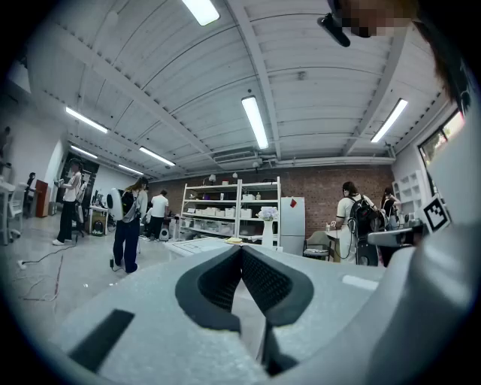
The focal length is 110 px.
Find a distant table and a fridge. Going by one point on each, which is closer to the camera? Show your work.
Distant table: pixel (191, 246), depth ≈ 78.5 cm
Fridge: pixel (293, 223), depth ≈ 225.6 cm
Depths: 78.5 < 225.6
Answer: distant table
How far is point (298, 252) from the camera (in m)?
2.058
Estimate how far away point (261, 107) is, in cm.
176.6
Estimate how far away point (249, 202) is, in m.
2.754
